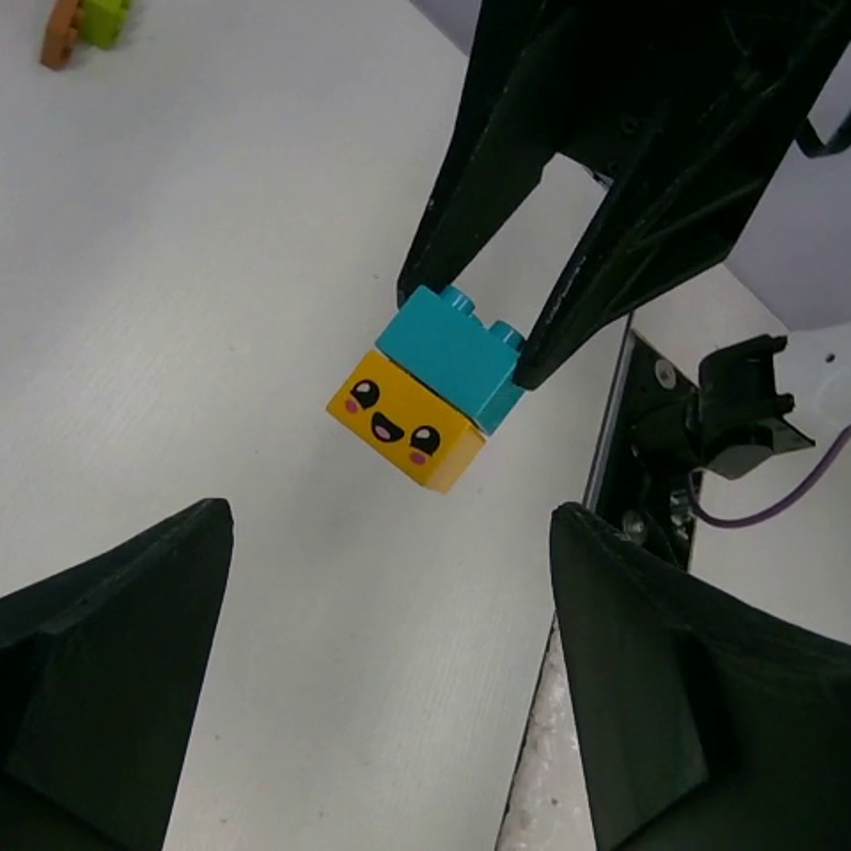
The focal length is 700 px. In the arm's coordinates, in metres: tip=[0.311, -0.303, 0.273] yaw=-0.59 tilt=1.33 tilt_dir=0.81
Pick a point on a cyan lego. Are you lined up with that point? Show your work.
Cyan lego: at (463, 359)
Spot straight below the gripper: (126, 629)
Offset right in the picture ≈ 0.013 m
Offset up in the picture ≈ 0.038 m
Picture right, in the arm's axes = (cos(yaw), sin(yaw)) = (cos(-0.59), sin(-0.59)) = (0.831, -0.556)
Picture up, in the arm's axes = (-sin(yaw), cos(yaw)) = (0.556, 0.831)
Move = offset right * picture right + offset up * picture up = 0.013 * (0.831, -0.556) + 0.038 * (0.556, 0.831) = (0.032, 0.024) m
Goal = tip + move = (0.311, -0.303) + (0.032, 0.024) = (0.343, -0.279) m
Length of the move = sqrt(0.032^2 + 0.024^2) = 0.040 m
Lined up (within 0.02 m)? 0.040 >= 0.02, so no
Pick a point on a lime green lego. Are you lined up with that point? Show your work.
Lime green lego: at (101, 34)
Spot straight below the gripper: (126, 629)
Offset right in the picture ≈ -0.073 m
Offset up in the picture ≈ 0.339 m
Picture right, in the arm's axes = (cos(yaw), sin(yaw)) = (cos(-0.59), sin(-0.59)) = (0.831, -0.556)
Picture up, in the arm's axes = (-sin(yaw), cos(yaw)) = (0.556, 0.831)
Move = offset right * picture right + offset up * picture up = -0.073 * (0.831, -0.556) + 0.339 * (0.556, 0.831) = (0.128, 0.322) m
Goal = tip + move = (0.311, -0.303) + (0.128, 0.322) = (0.439, 0.019) m
Length of the move = sqrt(0.128^2 + 0.322^2) = 0.347 m
Lined up (within 0.02 m)? 0.347 >= 0.02, so no
